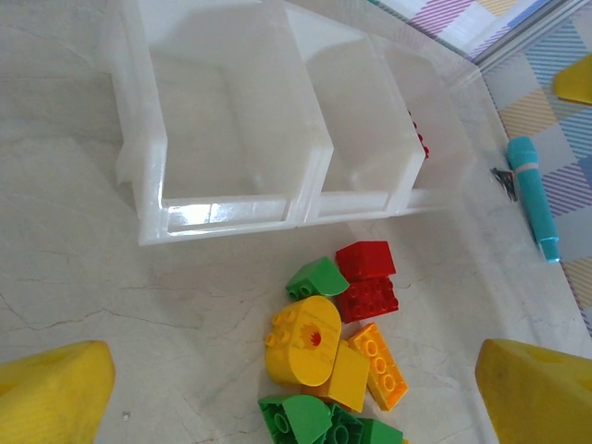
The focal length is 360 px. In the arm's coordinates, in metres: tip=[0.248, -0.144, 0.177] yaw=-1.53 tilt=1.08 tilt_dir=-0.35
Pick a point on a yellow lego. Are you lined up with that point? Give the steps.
Yellow lego: pixel (302, 341)
Where the gripper would land, going straight down: (133, 394)
Gap right in the image ≈ 0.097 m
Gap up in the image ≈ 0.033 m
Image right, in the arm's axes = (cos(yaw), sin(yaw)) = (cos(-1.53), sin(-1.53)) = (0.041, -0.999)
Image up, in the arm's axes = (-sin(yaw), cos(yaw)) = (0.999, 0.041)
Move = gap right * image right + gap up * image up = 0.097 * (0.041, -0.999) + 0.033 * (0.999, 0.041) = (0.037, -0.096) m
New position = tip + move = (0.248, -0.144) + (0.037, -0.096) = (0.285, -0.240) m
Distance to move = sqrt(0.037^2 + (-0.096)^2) = 0.103 m
Lined up (within 0.02 m)? 0.103 >= 0.02, so no
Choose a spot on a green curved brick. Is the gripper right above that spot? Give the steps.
Green curved brick: pixel (319, 277)
Where the gripper would land, going straight down: (133, 394)
Gap right in the image ≈ 0.112 m
Gap up in the image ≈ 0.082 m
Image right, in the arm's axes = (cos(yaw), sin(yaw)) = (cos(-1.53), sin(-1.53)) = (0.041, -0.999)
Image up, in the arm's axes = (-sin(yaw), cos(yaw)) = (0.999, 0.041)
Move = gap right * image right + gap up * image up = 0.112 * (0.041, -0.999) + 0.082 * (0.999, 0.041) = (0.087, -0.109) m
New position = tip + move = (0.248, -0.144) + (0.087, -0.109) = (0.335, -0.253) m
Distance to move = sqrt(0.087^2 + (-0.109)^2) = 0.139 m
Lined up (within 0.02 m)? 0.139 >= 0.02, so no
